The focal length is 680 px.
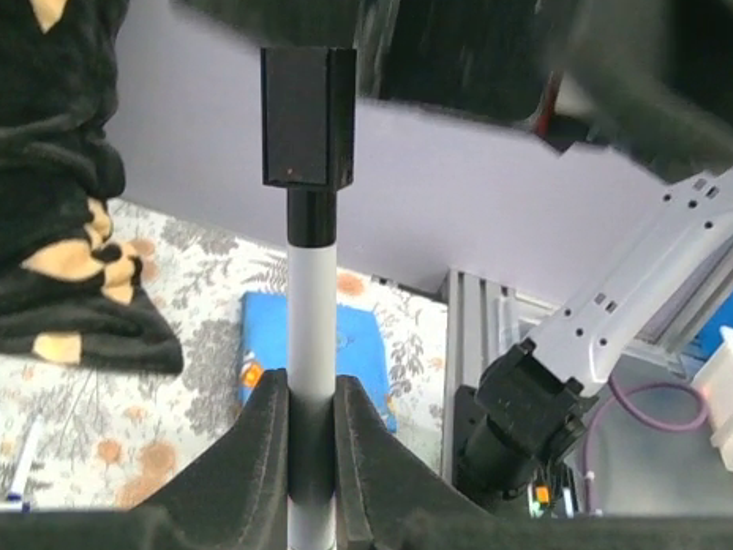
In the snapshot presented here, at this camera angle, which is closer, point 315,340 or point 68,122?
point 315,340

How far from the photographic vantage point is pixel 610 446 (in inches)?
28.16

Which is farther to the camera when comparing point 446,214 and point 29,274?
point 446,214

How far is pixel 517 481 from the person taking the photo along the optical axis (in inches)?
23.54

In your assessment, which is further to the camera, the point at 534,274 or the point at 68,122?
the point at 534,274

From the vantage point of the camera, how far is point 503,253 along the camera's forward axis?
2.870 feet

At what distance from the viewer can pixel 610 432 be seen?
73.3 cm

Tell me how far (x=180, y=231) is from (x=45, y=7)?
11.29 inches

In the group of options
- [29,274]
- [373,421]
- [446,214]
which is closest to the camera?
[373,421]

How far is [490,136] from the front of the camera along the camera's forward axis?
0.792m

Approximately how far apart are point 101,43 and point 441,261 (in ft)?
1.549

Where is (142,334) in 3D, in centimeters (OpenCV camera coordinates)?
(-21.0, 5.6, 62.4)

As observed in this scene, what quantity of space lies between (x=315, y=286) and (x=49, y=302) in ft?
1.827

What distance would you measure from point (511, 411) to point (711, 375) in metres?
0.376

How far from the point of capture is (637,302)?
50.9 centimetres

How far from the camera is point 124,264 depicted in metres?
0.659

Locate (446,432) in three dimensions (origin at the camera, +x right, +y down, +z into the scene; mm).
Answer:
(77, 153, 661)

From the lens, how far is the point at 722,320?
850 millimetres

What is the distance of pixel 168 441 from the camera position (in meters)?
0.557

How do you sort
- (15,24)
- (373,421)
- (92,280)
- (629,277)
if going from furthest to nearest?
(92,280) → (15,24) → (629,277) → (373,421)

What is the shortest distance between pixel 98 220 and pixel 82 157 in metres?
0.066

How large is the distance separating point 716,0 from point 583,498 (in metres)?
0.601

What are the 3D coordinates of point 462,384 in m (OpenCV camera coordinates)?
(0.098, 0.114, 0.707)
